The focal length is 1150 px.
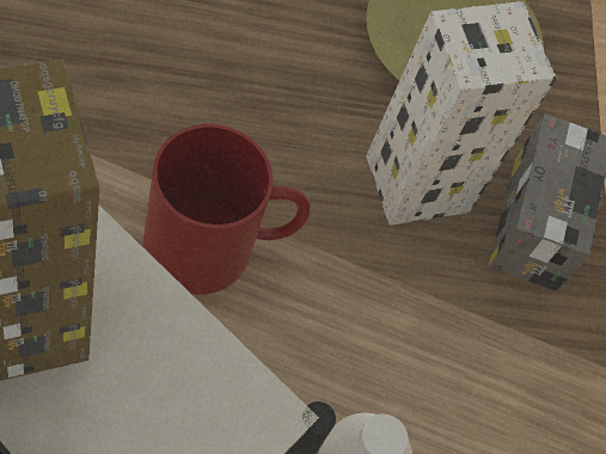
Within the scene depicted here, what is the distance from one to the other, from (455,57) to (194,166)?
0.732 feet

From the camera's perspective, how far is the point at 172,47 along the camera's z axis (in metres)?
1.02

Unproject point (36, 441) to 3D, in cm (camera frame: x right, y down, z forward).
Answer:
(-14.5, 11.7, 62.3)

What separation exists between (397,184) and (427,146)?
0.252 ft

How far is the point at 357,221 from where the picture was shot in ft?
3.18

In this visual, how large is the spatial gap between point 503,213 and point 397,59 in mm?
173

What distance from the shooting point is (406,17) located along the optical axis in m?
1.08

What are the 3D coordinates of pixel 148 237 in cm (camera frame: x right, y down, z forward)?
(-11.8, 0.8, 88.1)

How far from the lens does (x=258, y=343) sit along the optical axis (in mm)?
899

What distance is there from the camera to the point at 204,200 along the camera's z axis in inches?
37.23

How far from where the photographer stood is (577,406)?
3.035ft

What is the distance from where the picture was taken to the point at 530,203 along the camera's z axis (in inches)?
36.33

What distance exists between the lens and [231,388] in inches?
25.92

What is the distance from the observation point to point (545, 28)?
3.636 feet

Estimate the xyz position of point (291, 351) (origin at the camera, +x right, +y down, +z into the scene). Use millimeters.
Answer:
(-9, 98, 901)
